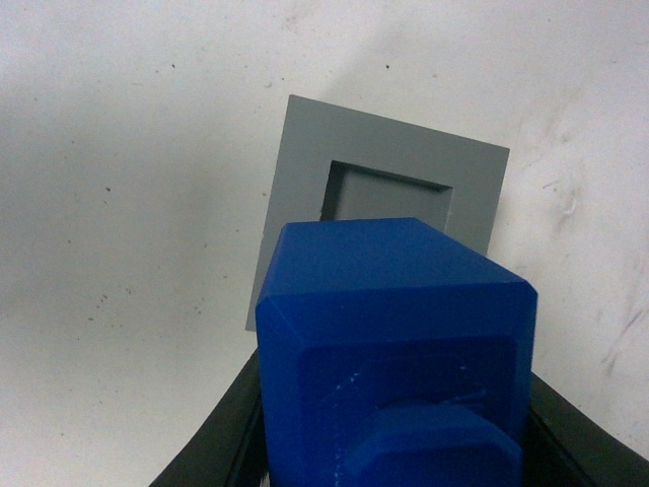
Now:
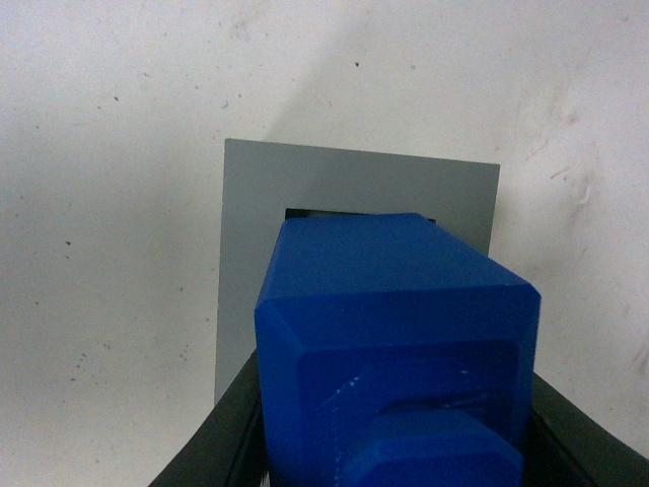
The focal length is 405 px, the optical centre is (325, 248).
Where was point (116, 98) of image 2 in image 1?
[173, 66]
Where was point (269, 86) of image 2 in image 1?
[309, 75]
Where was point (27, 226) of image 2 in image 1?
[73, 169]
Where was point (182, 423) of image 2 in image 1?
[187, 374]
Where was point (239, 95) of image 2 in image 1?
[282, 79]
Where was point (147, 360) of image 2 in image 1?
[164, 308]
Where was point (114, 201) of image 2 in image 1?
[156, 156]
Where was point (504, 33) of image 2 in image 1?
[514, 59]
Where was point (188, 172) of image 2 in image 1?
[227, 140]
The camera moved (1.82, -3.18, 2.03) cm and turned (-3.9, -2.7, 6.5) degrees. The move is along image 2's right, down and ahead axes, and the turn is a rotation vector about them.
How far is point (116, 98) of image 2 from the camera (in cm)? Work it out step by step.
In image 1: (173, 66)
Lens distortion: small
With the camera's turn undone = (173, 66) rotated by (3.9, 2.7, -6.5) degrees = (169, 53)
Shift in x = 169 - 116 = 53 px
Pixels from centre = 169 - 325 = -156 px
Depth = (focal length * move right - pixels from centre * move ahead) / shift = (405 * 1.82 - (-156) * 2.03) / 53 = (737.1 - (-316.68)) / 53 = 1053.78 / 53 = 19.9 cm
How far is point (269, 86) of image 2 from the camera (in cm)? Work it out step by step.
In image 1: (309, 75)
Lens distortion: small
With the camera's turn undone = (309, 75) rotated by (3.9, 2.7, -6.5) degrees = (306, 44)
Shift in y = 44 - 86 = -42 px
Pixels from centre = 44 - 248 = -204 px
Depth = (focal length * move down - pixels from centre * move ahead) / shift = (405 * (-3.18) - (-204) * 2.03) / (-42) = (-1287.9 - (-414.12)) / (-42) = -873.78 / (-42) = 20.8 cm
